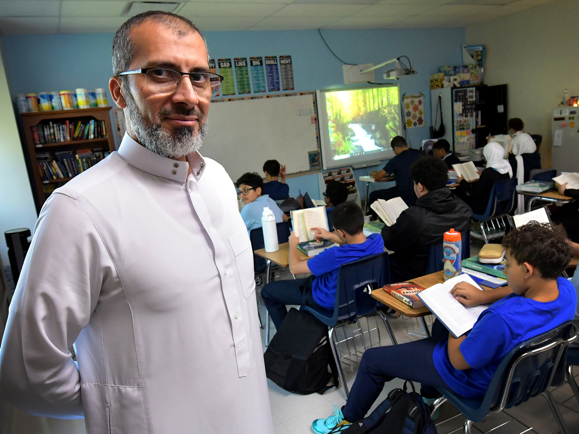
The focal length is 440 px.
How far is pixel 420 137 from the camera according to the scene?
746cm

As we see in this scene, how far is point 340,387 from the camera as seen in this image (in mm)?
2512

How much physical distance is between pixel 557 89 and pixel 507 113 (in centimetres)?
88

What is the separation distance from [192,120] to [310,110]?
5.78 meters

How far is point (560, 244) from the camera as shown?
149 cm

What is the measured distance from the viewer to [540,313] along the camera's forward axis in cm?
147

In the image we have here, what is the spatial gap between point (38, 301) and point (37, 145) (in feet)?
14.7

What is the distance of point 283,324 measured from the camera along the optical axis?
8.34ft

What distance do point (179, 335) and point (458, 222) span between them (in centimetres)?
232

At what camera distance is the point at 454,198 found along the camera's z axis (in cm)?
288

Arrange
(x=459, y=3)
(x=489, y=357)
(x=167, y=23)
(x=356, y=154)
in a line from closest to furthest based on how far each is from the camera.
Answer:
(x=167, y=23)
(x=489, y=357)
(x=459, y=3)
(x=356, y=154)

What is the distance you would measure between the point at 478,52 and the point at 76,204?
8155 millimetres

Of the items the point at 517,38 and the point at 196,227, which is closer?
the point at 196,227

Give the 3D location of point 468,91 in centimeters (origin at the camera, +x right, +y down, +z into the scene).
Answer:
(292, -204, 715)

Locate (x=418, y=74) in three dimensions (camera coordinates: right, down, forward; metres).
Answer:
(2.15, -2.37, 7.28)

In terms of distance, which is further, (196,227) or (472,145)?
(472,145)

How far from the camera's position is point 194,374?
0.88 metres

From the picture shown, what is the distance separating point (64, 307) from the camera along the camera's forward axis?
2.41 feet

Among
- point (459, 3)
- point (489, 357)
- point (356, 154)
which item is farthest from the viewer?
point (356, 154)

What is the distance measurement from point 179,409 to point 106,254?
35cm

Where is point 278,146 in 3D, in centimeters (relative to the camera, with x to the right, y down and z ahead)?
(-17, -103, 631)

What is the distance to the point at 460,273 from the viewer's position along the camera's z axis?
2120mm

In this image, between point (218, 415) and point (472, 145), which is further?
point (472, 145)
